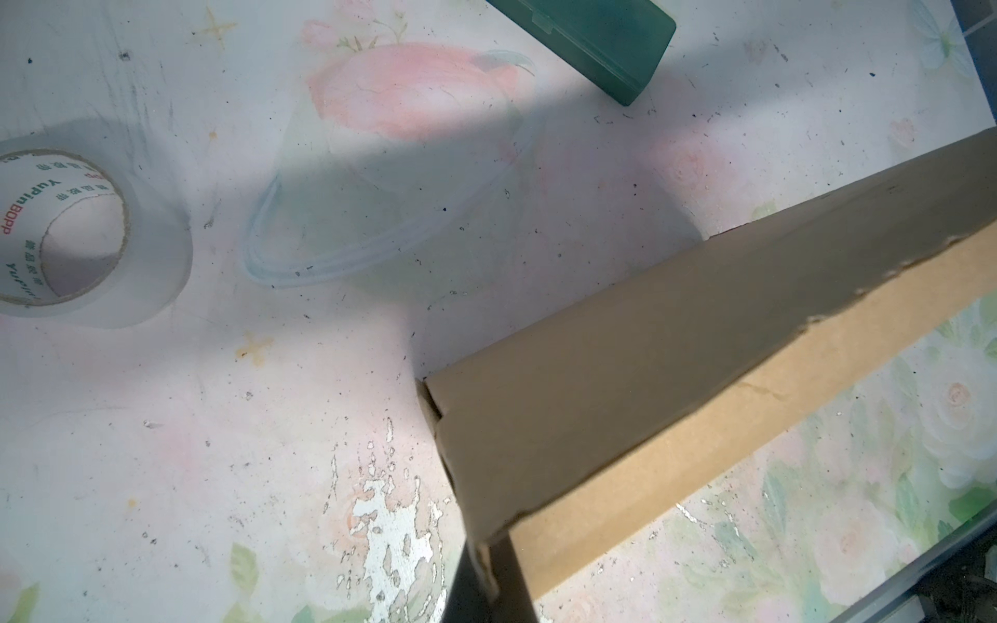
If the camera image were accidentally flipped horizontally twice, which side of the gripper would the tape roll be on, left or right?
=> left
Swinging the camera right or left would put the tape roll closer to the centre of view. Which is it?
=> left
